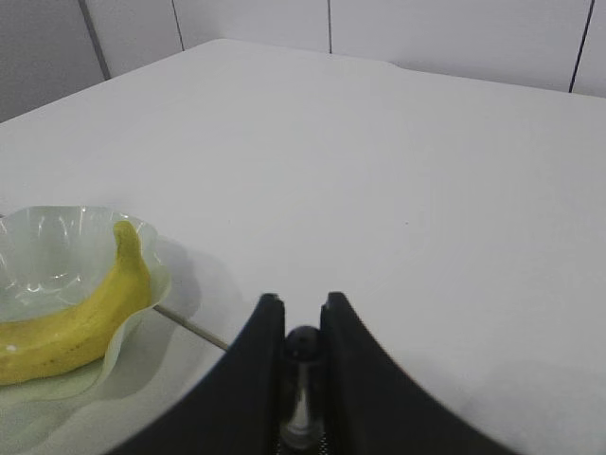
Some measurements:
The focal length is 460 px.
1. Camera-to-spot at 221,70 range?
about 84.8 centimetres
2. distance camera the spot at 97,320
about 30.3 centimetres
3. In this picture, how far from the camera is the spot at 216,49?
about 95.8 centimetres
